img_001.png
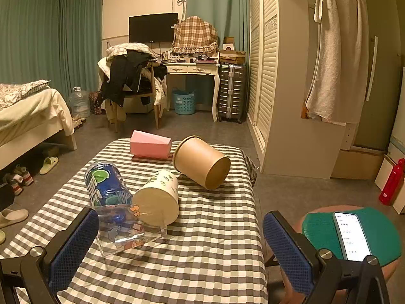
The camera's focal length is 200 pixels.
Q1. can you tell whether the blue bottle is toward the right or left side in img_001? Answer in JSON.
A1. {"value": "left"}

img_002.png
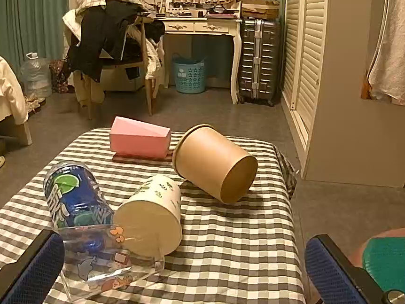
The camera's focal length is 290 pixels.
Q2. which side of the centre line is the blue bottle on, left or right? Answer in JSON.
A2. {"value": "left"}

